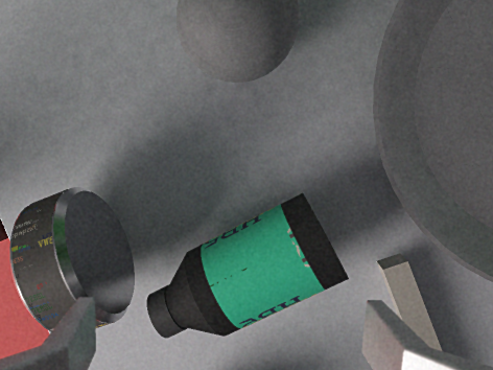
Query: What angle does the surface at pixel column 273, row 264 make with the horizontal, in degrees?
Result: 12 degrees
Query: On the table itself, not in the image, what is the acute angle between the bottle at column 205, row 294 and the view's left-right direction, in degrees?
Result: 28 degrees
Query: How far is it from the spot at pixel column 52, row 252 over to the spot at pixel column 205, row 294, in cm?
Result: 8.6 cm
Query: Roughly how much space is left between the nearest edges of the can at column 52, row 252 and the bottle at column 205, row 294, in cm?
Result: 1.0 cm
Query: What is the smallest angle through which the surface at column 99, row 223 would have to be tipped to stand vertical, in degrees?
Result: 0 degrees
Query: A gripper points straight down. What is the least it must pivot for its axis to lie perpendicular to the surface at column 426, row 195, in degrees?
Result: 31 degrees
